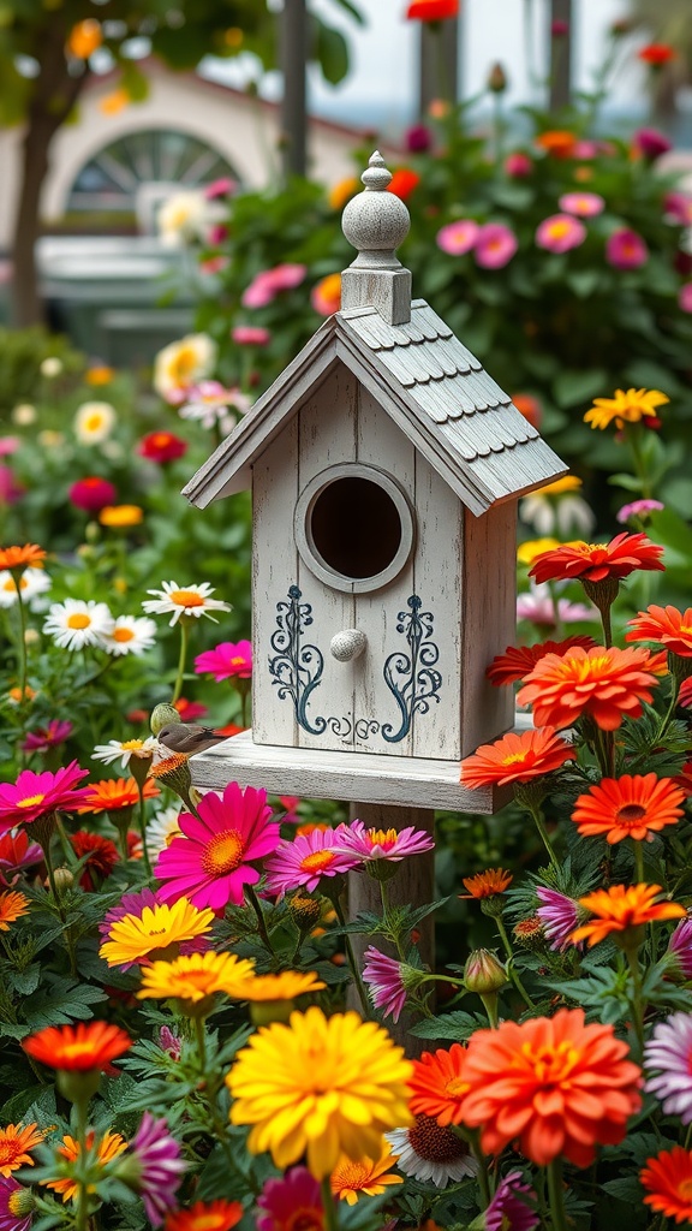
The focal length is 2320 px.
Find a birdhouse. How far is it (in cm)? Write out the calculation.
Pixel: (377, 542)
Edge pixels: (362, 798), (382, 162)
Size in pixels = sqrt((382 - 362)^2 + (798 - 162)^2) = 636 px
Actual size ≈ 37.6 cm
Distance = focal length * actual size / size in pixels = 2320 * 37.6 / 636 = 137.2 cm
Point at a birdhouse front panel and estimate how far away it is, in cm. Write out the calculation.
Pixel: (356, 583)
Edge pixels: (338, 362), (371, 750)
Size in pixels = sqrt((371 - 338)^2 + (750 - 362)^2) = 389 px
Actual size ≈ 23.2 cm
Distance = focal length * actual size / size in pixels = 2320 * 23.2 / 389 = 138.4 cm
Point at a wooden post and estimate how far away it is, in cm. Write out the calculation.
Pixel: (400, 894)
Edge pixels: (393, 807), (410, 1056)
Size in pixels = sqrt((410 - 393)^2 + (1056 - 807)^2) = 250 px
Actual size ≈ 15.2 cm
Distance = focal length * actual size / size in pixels = 2320 * 15.2 / 250 = 141.1 cm
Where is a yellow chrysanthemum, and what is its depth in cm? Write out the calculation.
Pixel: (318, 1089)
Edge pixels: (233, 1096), (407, 1080)
Size in pixels = sqrt((407 - 233)^2 + (1096 - 1080)^2) = 175 px
Actual size ≈ 7.8 cm
Distance = focal length * actual size / size in pixels = 2320 * 7.8 / 175 = 103.4 cm
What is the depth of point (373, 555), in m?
1.475
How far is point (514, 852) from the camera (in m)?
1.646
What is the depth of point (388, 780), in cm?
133.1
